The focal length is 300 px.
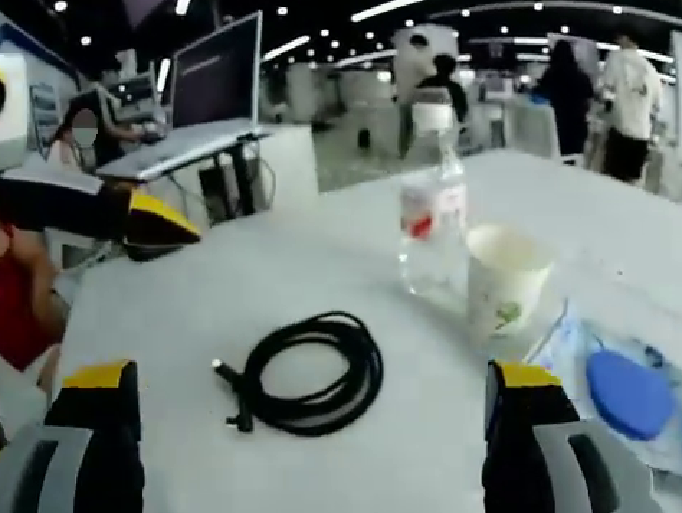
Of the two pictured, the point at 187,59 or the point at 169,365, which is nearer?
the point at 169,365

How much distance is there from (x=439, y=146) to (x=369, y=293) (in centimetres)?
15.5

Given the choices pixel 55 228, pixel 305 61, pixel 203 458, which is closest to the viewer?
pixel 55 228

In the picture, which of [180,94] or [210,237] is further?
[180,94]

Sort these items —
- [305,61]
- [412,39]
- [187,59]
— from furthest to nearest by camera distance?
[305,61] > [412,39] > [187,59]

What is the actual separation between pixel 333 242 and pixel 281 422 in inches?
10.53

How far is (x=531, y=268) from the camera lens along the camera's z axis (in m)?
0.188

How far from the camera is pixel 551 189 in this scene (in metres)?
0.542

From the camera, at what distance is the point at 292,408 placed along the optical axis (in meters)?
0.175

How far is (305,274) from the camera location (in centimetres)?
34.1

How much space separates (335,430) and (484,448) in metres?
0.095

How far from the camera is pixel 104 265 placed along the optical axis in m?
0.384

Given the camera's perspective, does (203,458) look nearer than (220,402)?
Yes

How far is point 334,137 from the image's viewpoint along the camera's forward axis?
4.760 m

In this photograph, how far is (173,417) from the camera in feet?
0.574

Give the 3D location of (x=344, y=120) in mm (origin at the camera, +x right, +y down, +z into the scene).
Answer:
(92, -2198, 4624)

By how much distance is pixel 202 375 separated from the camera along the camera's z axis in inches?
8.42

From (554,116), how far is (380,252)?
6.441 ft

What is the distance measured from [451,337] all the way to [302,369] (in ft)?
0.402

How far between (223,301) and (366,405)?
0.625ft

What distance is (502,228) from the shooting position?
0.756 feet

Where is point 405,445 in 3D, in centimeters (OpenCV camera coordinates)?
(4.2, 11.6, 15.9)

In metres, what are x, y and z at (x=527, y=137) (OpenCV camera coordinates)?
(1.465, -0.867, 1.914)
